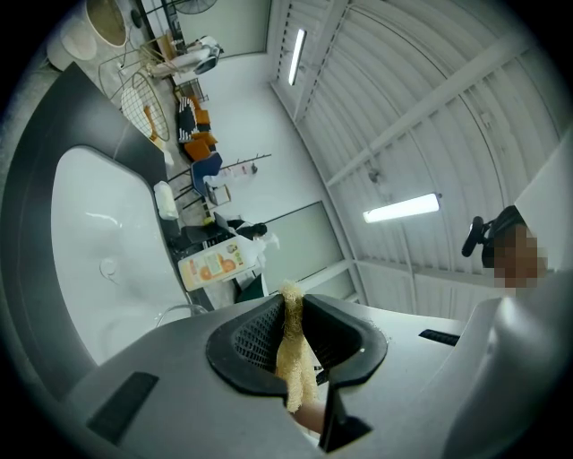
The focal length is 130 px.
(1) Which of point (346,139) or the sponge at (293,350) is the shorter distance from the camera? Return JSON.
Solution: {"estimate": "sponge at (293,350)"}
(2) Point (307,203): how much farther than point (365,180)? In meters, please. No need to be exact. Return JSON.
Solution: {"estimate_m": 1.0}
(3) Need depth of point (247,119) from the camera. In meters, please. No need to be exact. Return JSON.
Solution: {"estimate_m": 2.9}
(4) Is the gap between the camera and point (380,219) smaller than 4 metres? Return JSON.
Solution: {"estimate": true}
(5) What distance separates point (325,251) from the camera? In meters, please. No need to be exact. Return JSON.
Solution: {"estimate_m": 3.3}
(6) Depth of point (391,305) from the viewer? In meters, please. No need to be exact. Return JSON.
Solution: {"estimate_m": 2.5}
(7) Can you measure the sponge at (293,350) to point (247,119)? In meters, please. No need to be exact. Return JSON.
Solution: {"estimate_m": 4.2}
